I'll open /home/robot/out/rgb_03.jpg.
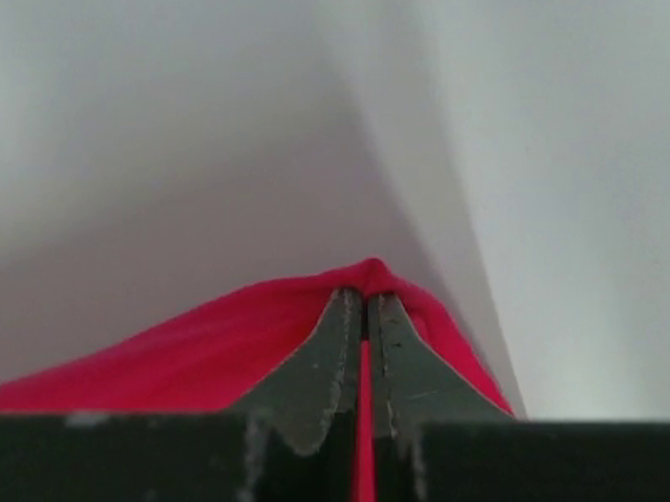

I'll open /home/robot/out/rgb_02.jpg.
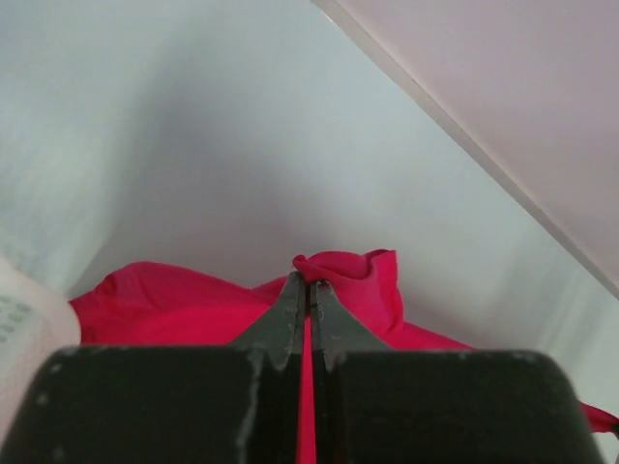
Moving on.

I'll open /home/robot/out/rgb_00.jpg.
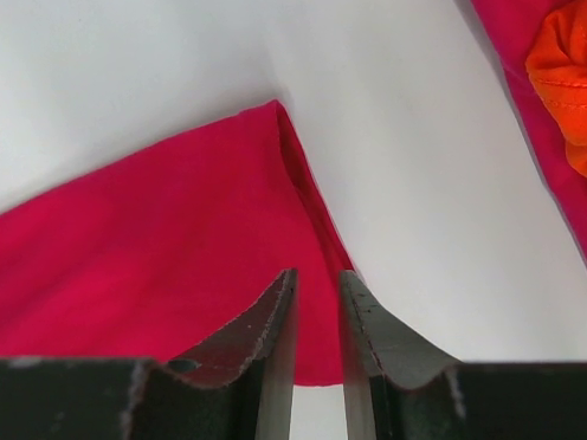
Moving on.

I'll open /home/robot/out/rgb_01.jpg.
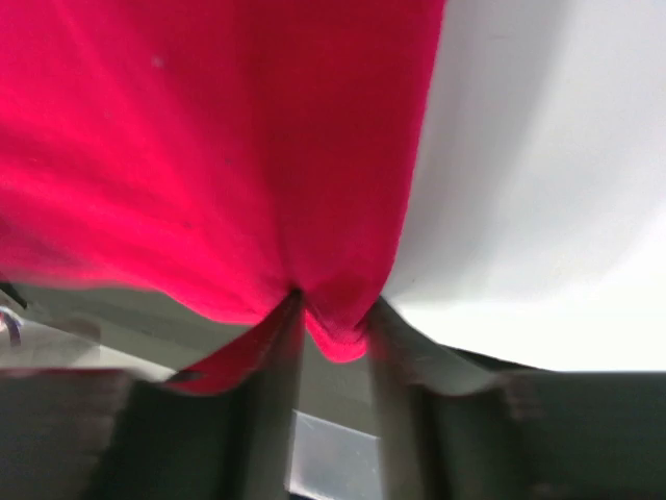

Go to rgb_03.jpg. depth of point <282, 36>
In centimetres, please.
The depth is 25.7 cm.
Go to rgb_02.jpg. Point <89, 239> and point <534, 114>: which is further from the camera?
Point <534, 114>, by depth.
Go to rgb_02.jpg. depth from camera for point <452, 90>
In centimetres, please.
Approximately 44.6 cm.
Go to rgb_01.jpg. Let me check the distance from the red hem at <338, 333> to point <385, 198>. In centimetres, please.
Approximately 6.1 cm.
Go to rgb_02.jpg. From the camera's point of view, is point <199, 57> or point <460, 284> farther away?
Point <460, 284> sits farther back.
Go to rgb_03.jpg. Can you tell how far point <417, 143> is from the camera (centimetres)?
26.0 cm.
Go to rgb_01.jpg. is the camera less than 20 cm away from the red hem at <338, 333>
yes
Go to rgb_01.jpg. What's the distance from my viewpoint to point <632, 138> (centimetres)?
Approximately 8.5 cm.
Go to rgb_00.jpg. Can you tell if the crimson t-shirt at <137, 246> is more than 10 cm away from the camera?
yes
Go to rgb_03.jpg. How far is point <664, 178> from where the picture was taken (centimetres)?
Estimated at 24.8 cm.
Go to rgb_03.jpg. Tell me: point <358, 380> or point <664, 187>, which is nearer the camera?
Point <358, 380> sits closer.
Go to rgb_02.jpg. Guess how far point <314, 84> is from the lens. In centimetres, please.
That's 41.0 cm.
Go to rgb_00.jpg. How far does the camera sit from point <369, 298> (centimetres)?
That's 11.5 cm.
